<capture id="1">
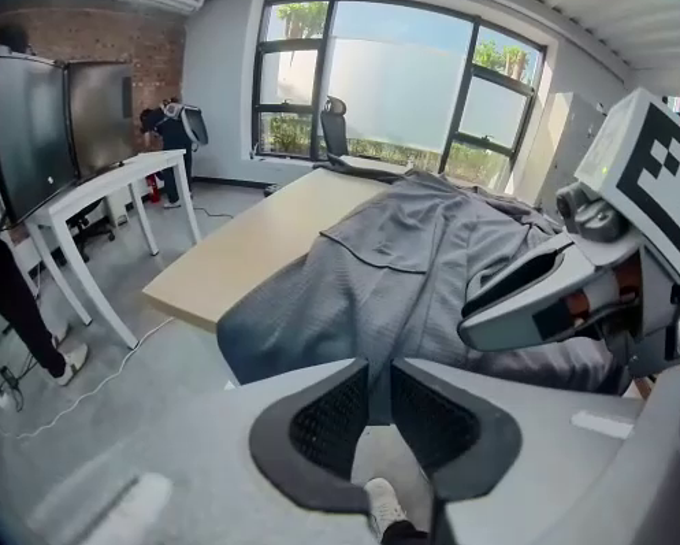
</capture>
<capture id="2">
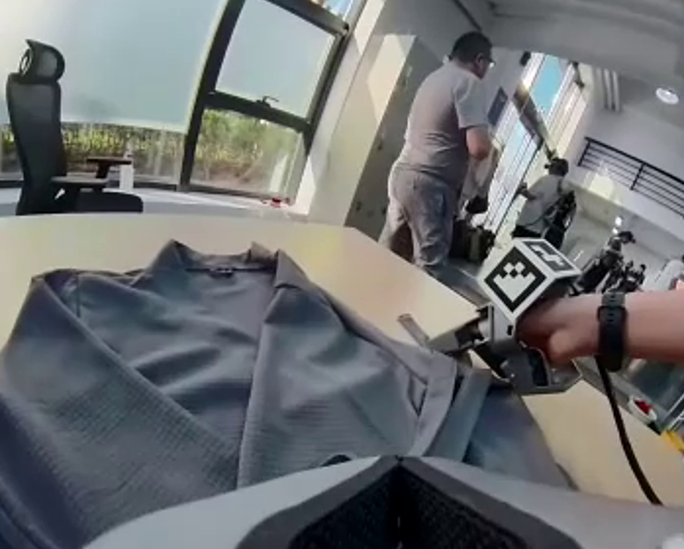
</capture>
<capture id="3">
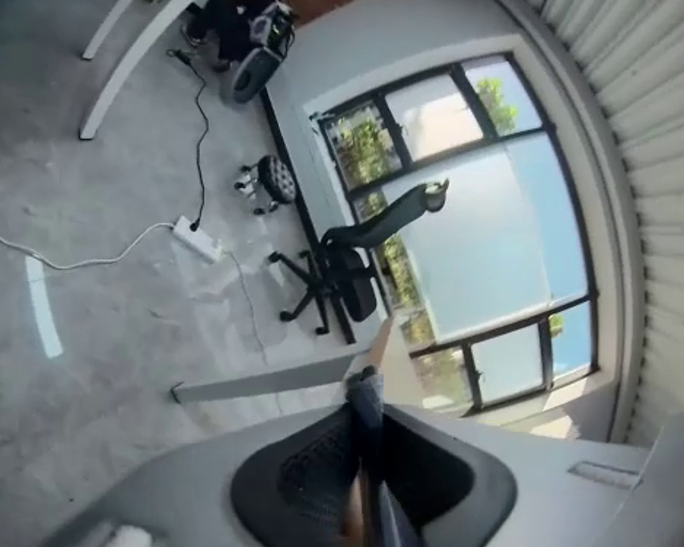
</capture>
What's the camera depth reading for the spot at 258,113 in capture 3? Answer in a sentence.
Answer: As far as I can tell, the spot at 258,113 in capture 3 is 1.79 m from the camera.
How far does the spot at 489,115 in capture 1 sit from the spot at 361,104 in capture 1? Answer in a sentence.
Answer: distance from the spot at 361,104 in capture 1 to the spot at 489,115 in capture 1 is roughly 1.55 m
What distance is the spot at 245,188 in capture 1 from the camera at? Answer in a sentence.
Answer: The range from the camera to the spot at 245,188 in capture 1 is 2.59 m.
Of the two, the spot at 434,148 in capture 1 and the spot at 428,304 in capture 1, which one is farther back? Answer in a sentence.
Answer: Of the spot at 434,148 in capture 1 and the spot at 428,304 in capture 1, the more remote from the camera is the spot at 434,148 in capture 1.
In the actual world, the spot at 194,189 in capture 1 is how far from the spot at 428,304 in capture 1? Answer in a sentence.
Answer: The estimated distance from the spot at 428,304 in capture 1 to the spot at 194,189 in capture 1 is 3.31 m.
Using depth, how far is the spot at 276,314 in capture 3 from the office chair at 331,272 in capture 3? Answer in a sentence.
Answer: The vector from the spot at 276,314 in capture 3 to the office chair at 331,272 in capture 3 has a length of 0.40 m.
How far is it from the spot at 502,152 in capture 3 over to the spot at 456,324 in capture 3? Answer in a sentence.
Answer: The segment joining the spot at 502,152 in capture 3 and the spot at 456,324 in capture 3 has a length of 1.69 m.
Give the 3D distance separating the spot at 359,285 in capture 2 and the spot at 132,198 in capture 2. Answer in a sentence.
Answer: Measured in 3D, the distance from the spot at 359,285 in capture 2 to the spot at 132,198 in capture 2 is 1.49 m.
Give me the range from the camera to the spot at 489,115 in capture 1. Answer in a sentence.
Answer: Along the camera's viewing axis, the spot at 489,115 in capture 1 is 1.64 m out.
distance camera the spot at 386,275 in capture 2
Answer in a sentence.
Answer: As far as I can tell, the spot at 386,275 in capture 2 is 0.62 m from the camera.
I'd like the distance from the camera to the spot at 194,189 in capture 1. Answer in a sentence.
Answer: The distance from the camera to the spot at 194,189 in capture 1 is 2.49 m.
